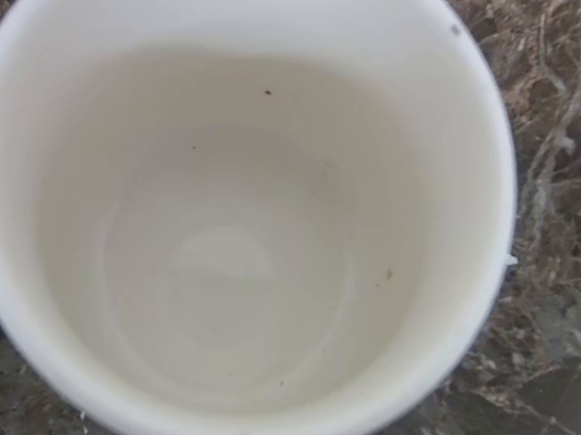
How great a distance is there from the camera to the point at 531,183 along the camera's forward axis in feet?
0.573

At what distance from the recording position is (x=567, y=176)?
0.576 feet

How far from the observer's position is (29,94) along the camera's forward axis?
0.255 feet

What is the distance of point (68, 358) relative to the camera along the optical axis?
0.208 feet

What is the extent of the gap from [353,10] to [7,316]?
0.071 m

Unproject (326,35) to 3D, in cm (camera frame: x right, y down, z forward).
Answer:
(0.7, -3.2, 9.7)

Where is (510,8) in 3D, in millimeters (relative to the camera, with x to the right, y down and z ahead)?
(74, -67, 179)

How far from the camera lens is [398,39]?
0.090m

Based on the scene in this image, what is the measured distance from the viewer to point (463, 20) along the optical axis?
6.99 inches

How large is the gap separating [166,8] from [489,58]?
125mm

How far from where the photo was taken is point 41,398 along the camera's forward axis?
15.9 cm

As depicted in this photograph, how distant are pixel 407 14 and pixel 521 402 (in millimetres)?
129

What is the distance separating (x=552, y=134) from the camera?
17.6cm

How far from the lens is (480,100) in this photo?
8.1 centimetres

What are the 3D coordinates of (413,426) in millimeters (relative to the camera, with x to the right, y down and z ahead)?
(37, 60, 166)
